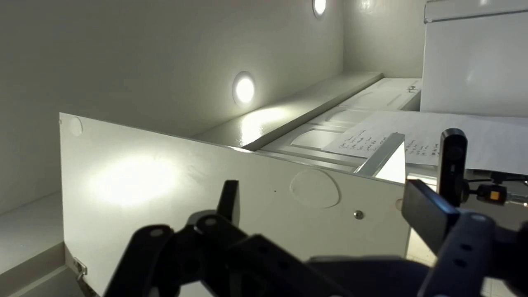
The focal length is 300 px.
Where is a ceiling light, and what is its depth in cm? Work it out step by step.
Position in the image: (244, 83)
Edge pixels: (243, 71), (243, 104)
Span in the image = 104 - 71 = 33 px
True span ≈ 17.1 cm
Distance = focal length * true span / span in the image = 300 * 17.1 / 33 = 155.5 cm
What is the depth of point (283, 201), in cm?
31.3
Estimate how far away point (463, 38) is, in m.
1.29
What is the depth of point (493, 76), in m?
1.27
